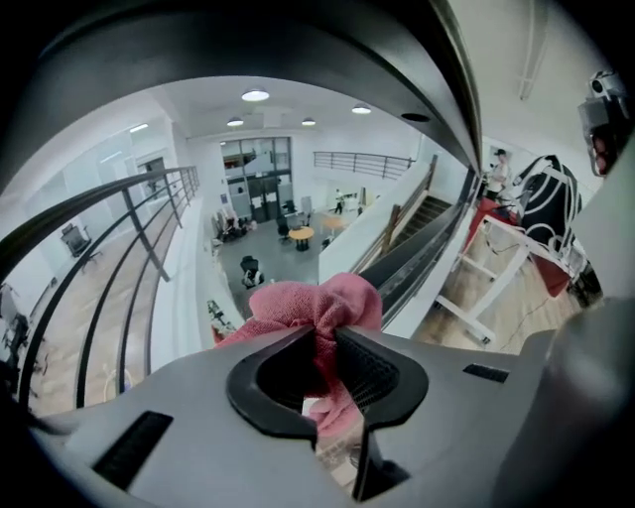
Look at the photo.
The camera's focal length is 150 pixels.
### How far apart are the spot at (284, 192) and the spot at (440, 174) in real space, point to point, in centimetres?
783.9 centimetres.

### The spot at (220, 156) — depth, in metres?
5.217 metres.

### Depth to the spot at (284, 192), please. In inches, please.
328.8 inches.

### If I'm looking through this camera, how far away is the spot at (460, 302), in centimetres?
102.6 centimetres.

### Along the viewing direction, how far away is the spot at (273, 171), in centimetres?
734.1 centimetres.

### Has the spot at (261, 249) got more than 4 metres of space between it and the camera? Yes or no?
Yes.

